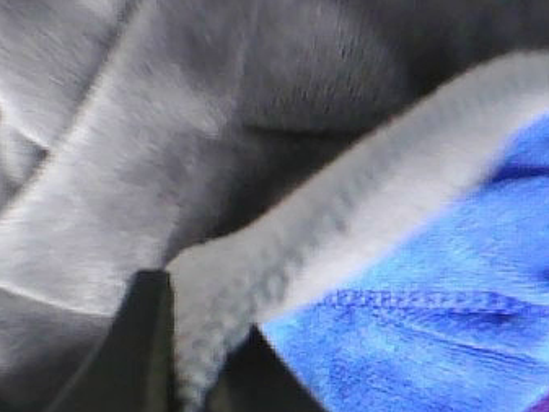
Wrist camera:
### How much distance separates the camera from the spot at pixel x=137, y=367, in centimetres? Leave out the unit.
8.9

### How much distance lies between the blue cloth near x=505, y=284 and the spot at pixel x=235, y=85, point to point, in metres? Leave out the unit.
0.089

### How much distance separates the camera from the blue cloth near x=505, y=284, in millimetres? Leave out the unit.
223

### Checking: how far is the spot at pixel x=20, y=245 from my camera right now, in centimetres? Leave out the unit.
21.9

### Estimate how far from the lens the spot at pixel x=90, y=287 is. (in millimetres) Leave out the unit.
239

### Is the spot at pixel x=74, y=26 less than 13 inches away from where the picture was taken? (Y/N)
Y

